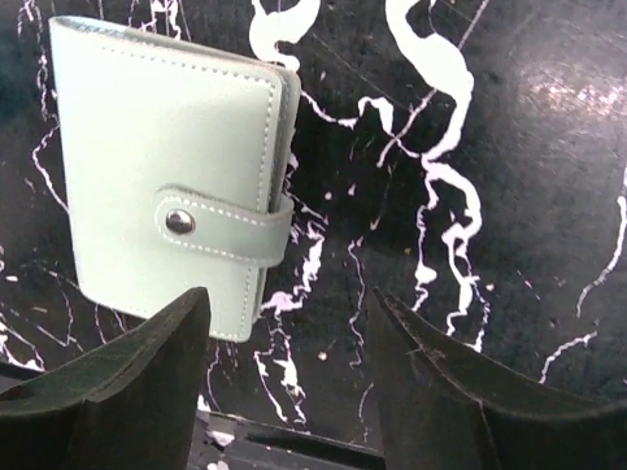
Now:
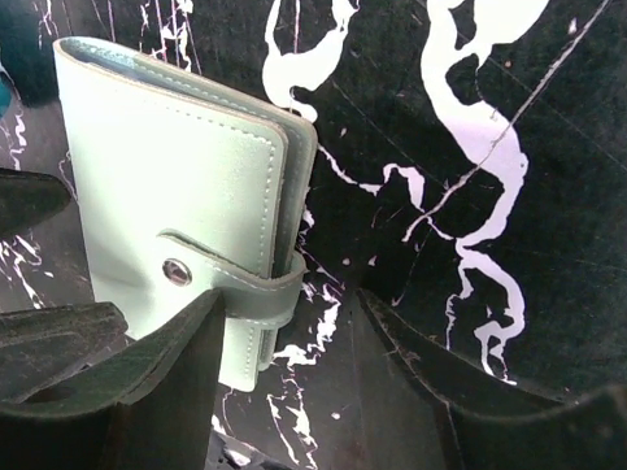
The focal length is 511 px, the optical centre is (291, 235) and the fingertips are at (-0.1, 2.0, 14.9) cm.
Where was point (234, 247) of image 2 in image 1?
[234, 188]
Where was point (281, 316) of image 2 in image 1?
[276, 252]
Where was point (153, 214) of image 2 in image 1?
[154, 171]
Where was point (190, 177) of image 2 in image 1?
[193, 126]
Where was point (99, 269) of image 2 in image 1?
[92, 240]
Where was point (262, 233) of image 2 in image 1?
[262, 171]
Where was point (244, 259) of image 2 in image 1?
[244, 198]
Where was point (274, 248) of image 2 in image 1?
[271, 185]
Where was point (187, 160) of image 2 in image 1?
[190, 110]
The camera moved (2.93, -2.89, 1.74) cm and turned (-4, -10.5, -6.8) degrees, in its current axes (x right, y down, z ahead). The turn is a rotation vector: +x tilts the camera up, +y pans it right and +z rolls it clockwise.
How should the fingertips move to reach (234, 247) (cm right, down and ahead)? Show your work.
Same point in image 1: (234, 188)
Lens distortion: small
Corrected for the turn = (234, 188) rotated by (4, 10.5, 6.8) degrees = (336, 151)
Parallax in x = 336 - 234 = 102 px
Pixels from centre = 336 - 291 = 45 px
Depth = (focal length * move right - pixels from centre * move ahead) / parallax = (511 * 2.93 - 45 * 1.74) / 102 = (1497.23 - 78.3) / 102 = 1418.93 / 102 = 13.9 cm
Right of the camera = (x - centre x) * depth / focal length = (234 - 291) * 13.9 / 511 = -1.6 cm
Down from the camera = (y - centre y) * depth / focal length = (247 - 235) * 13.9 / 511 = 0.3 cm
Offset = (right, down, depth) - fingertips = (-1.6, 0.3, 13.9) - (-0.1, 2.0, 14.9) = (-1.5, -1.7, -1.0) cm
Between the fingers? no
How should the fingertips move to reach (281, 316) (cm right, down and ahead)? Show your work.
Same point in image 1: (276, 252)
Lens distortion: small
Corrected for the turn = (276, 252) rotated by (4, 10.5, 6.8) degrees = (370, 220)
Parallax in y = 220 - 316 = -96 px
Pixels from centre = 220 - 235 = -15 px
Depth = (focal length * move down - pixels from centre * move ahead) / parallax = (511 * (-2.89) - (-15) * 1.74) / (-96) = (-1476.79 - (-26.1)) / (-96) = -1450.69 / (-96) = 15.1 cm
Right of the camera = (x - centre x) * depth / focal length = (281 - 291) * 15.1 / 511 = -0.3 cm
Down from the camera = (y - centre y) * depth / focal length = (316 - 235) * 15.1 / 511 = 2.4 cm
Offset = (right, down, depth) - fingertips = (-0.3, 2.4, 15.1) - (-0.1, 2.0, 14.9) = (-0.2, 0.4, 0.2) cm
Between the fingers? yes
